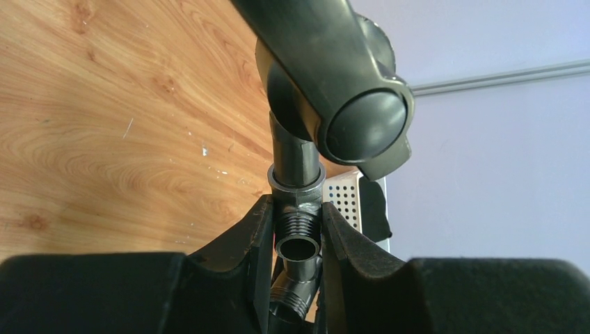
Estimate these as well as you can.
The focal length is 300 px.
How far does the camera sit from the spot at [455, 101] in cm?

93.6

which is deeper the spot at [17, 21] or the spot at [490, 173]

spot at [490, 173]

Need to know how much deeper the spot at [220, 152] is than the spot at [143, 175]. [cm]

9.0

What depth would a depth sensor at the camera report for the spot at [201, 107] in cm?

35.5

distance camera the spot at [252, 55]
[cm]

44.1

So how far is the spot at [220, 152] from the spot at [17, 21] in cm?

21.3

